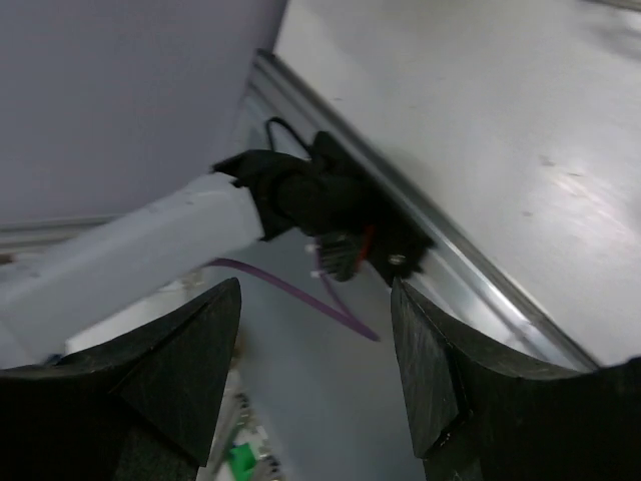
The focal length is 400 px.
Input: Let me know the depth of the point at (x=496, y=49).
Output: 11.8 in
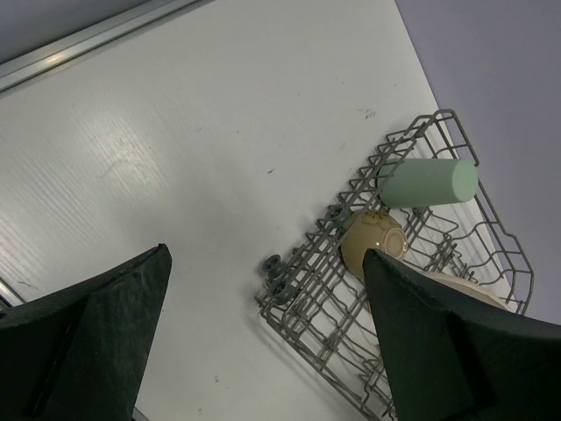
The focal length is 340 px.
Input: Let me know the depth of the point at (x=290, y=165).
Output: 19.4 in
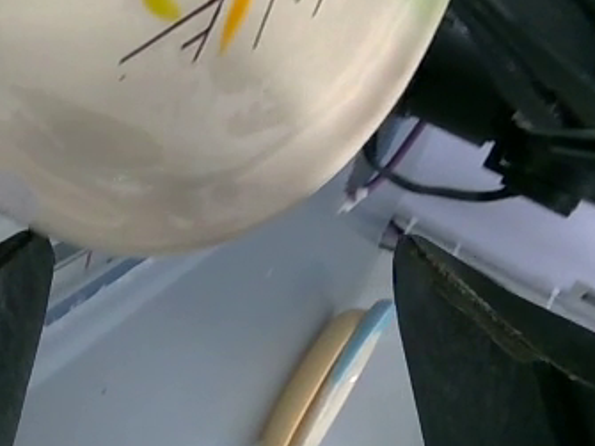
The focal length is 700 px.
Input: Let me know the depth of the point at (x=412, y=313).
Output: 5.3 in
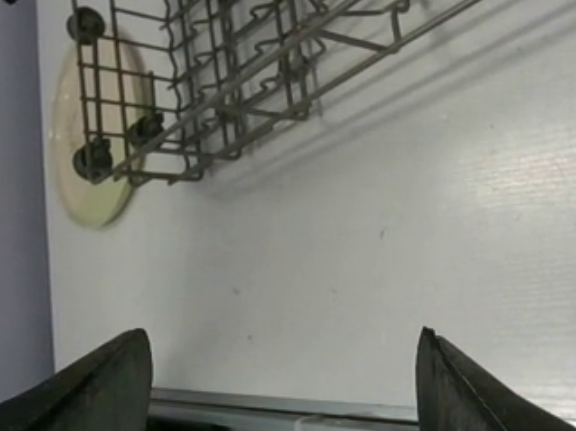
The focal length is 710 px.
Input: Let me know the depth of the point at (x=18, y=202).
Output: 35.7 in
